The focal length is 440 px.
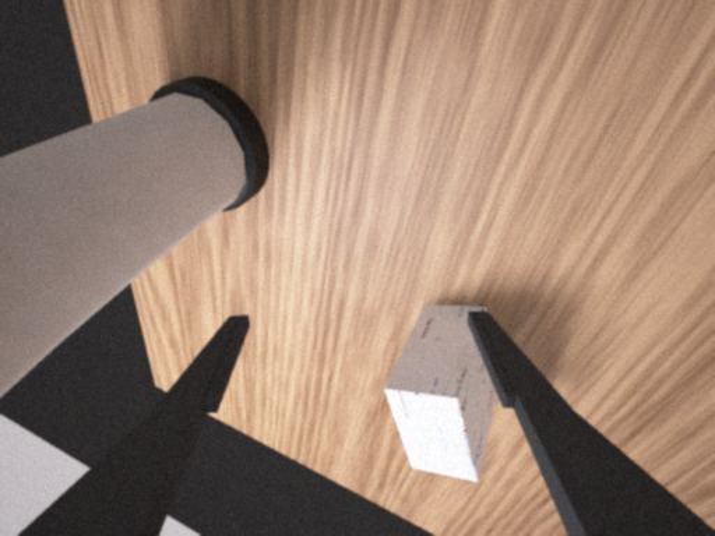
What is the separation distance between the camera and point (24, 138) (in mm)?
1767

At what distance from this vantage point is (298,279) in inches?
14.00

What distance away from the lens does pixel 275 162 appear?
29.9cm

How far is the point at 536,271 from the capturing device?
0.870 feet

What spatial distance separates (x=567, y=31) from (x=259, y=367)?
1.270 ft

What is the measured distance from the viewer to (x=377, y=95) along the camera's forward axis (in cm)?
24.4

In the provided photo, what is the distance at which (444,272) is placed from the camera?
29.3 cm

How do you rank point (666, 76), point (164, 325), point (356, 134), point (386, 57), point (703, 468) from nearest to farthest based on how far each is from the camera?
point (666, 76), point (386, 57), point (356, 134), point (703, 468), point (164, 325)

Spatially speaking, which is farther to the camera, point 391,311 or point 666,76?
point 391,311

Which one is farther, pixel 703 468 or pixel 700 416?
pixel 703 468

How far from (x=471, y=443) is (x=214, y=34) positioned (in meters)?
0.287

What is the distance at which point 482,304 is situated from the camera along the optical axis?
0.969ft

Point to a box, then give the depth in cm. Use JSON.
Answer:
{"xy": [443, 394], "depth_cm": 24.0}

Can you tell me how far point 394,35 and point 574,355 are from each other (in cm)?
22.5

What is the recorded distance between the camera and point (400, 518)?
228.7 cm

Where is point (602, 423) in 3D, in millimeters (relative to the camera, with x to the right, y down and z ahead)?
(174, 110, 311)

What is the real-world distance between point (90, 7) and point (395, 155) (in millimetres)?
227

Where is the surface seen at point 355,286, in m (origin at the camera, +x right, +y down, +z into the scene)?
(-0.002, 0.014, 0.334)
